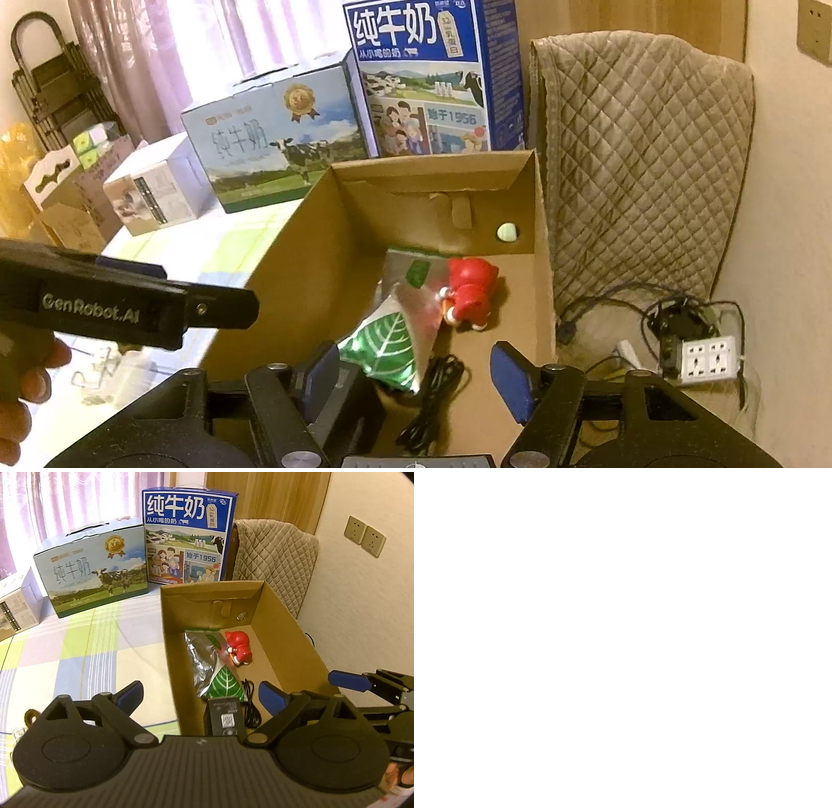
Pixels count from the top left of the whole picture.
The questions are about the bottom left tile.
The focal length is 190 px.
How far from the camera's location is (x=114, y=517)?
1.024m

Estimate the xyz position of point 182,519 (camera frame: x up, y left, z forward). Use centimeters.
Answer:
(27.5, 4.5, 39.1)

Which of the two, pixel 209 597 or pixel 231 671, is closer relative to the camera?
pixel 231 671

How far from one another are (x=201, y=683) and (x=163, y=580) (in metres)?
0.346

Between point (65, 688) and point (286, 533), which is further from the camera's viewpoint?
point (286, 533)

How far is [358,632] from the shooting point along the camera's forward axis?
54.9cm

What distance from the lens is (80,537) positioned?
32.1 centimetres

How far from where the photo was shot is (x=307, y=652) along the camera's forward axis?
0.271m

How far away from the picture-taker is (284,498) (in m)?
0.486

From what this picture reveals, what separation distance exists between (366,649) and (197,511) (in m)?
0.720

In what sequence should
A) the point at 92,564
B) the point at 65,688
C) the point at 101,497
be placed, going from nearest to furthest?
the point at 65,688 → the point at 92,564 → the point at 101,497

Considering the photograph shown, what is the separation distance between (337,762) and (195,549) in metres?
0.482

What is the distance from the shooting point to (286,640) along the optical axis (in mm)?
325

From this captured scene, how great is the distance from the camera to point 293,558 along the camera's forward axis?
62.8 cm

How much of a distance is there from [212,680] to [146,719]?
13.1 cm

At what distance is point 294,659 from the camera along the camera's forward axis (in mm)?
306

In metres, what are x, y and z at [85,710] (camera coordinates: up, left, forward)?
(-0.037, 0.058, 0.079)
